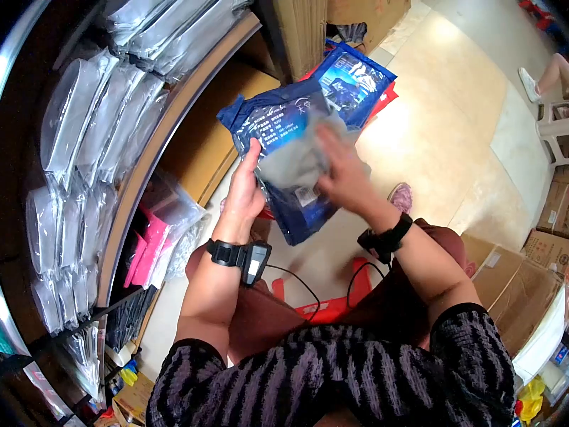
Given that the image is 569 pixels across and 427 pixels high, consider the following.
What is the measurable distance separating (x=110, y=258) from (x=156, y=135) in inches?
13.22

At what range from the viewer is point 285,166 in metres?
0.31

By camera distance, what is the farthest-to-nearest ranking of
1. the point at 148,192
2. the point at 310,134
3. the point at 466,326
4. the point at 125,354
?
the point at 125,354 → the point at 148,192 → the point at 310,134 → the point at 466,326

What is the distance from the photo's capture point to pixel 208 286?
316 millimetres

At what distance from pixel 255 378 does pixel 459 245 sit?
410 mm

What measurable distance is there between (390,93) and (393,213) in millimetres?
525

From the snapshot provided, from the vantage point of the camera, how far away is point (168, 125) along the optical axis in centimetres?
35.2

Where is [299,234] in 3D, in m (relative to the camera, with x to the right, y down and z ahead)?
(0.027, 0.038, 0.384)

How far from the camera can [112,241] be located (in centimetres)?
40.4

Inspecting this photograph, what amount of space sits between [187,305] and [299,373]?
0.699 feet

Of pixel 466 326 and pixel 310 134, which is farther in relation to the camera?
pixel 310 134

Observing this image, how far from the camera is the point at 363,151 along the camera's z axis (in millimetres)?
842

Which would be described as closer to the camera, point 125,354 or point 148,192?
point 148,192

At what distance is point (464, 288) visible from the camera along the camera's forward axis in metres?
0.23

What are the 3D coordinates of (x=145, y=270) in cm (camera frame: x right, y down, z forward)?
(-48.8, 19.5, 63.4)

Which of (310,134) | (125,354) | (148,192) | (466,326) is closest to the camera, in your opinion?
(466,326)

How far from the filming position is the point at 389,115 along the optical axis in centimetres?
82.8

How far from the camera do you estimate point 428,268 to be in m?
0.27

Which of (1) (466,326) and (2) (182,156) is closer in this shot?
(1) (466,326)

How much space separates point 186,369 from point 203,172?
0.69 meters

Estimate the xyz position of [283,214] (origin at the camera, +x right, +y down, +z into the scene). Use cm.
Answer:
(-0.2, 0.3, 36.7)

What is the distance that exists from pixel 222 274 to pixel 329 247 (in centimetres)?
59.3

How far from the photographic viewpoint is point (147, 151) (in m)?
0.35
